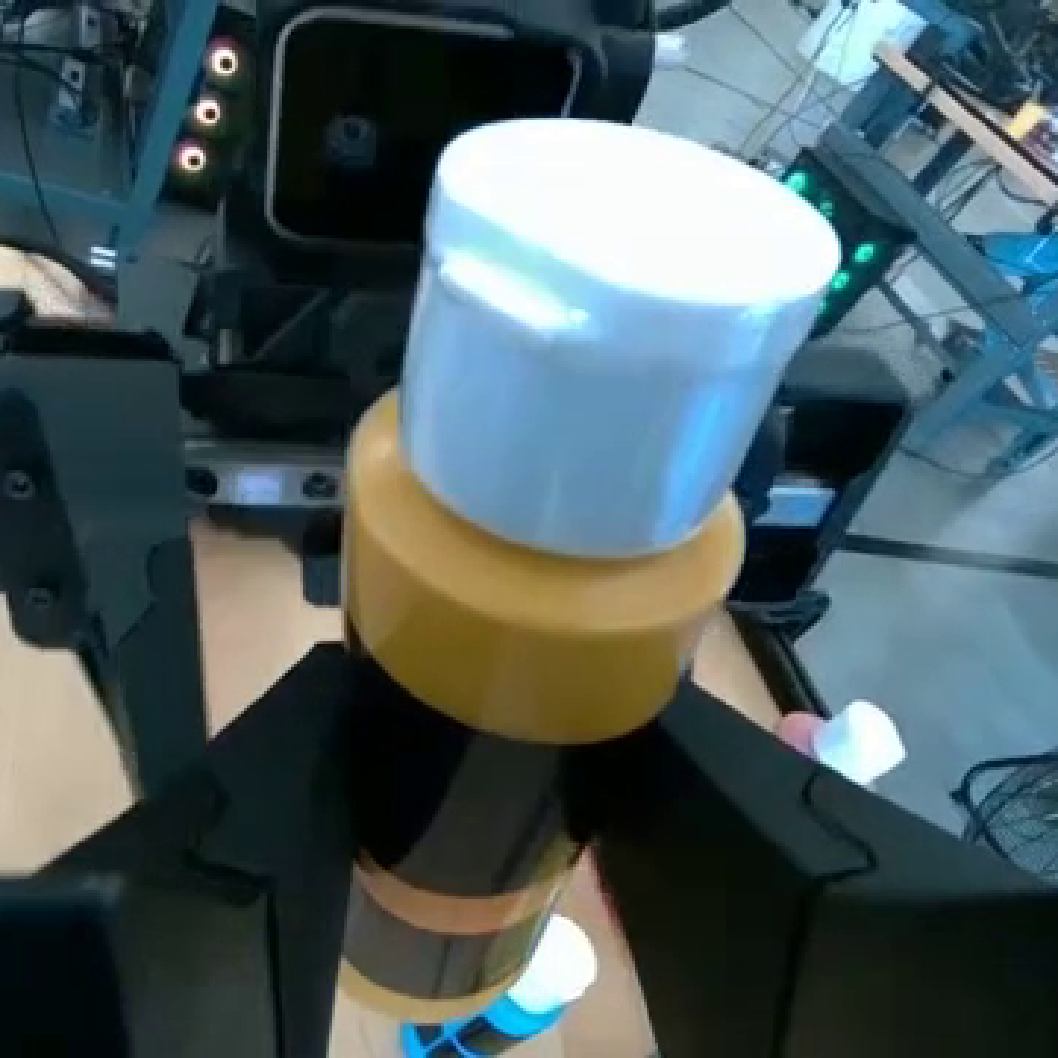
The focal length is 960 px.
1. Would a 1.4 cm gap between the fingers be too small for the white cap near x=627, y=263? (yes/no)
yes
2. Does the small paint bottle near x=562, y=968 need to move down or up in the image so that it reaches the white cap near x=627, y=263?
up
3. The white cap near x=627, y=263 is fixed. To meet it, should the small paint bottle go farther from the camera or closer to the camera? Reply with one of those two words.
closer
